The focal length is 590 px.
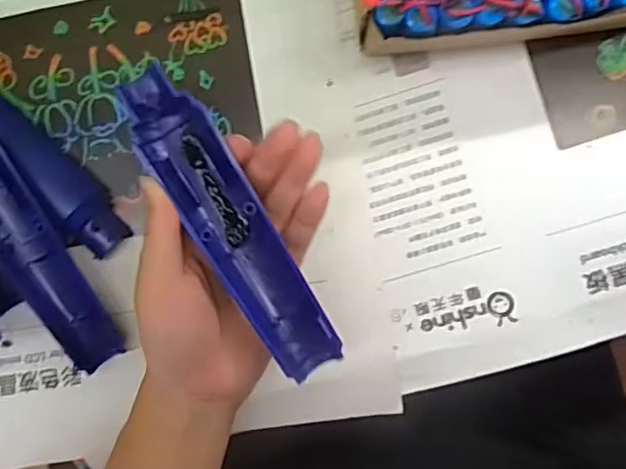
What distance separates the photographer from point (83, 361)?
12.88 inches

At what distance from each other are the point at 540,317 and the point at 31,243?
0.961 feet

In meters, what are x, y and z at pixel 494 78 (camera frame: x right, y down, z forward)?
(0.102, -0.090, 0.356)

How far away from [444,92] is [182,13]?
0.524 ft

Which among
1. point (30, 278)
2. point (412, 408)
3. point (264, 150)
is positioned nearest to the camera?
point (264, 150)

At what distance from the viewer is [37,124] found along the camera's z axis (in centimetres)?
33.7

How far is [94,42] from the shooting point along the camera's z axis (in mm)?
337

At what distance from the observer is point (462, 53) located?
0.35m

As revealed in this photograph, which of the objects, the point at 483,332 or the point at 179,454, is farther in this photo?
the point at 483,332

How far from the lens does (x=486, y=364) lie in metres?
0.35

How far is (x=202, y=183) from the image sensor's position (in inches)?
11.73

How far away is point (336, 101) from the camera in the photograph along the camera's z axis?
0.35 m

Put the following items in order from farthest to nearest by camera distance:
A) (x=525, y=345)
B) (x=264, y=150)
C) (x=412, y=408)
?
(x=412, y=408) > (x=525, y=345) > (x=264, y=150)

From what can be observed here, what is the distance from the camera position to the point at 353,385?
0.35 meters

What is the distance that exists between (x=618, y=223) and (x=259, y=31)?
0.753ft

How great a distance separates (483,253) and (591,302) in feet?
0.21

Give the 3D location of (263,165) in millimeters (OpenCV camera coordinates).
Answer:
(-25, -34, 290)

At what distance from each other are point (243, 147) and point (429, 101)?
0.13m

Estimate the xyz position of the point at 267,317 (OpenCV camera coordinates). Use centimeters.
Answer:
(-2.3, 4.2, 30.0)

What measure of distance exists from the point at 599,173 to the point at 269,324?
0.671ft

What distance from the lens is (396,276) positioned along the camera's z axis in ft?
1.16

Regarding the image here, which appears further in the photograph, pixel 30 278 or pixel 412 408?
pixel 412 408
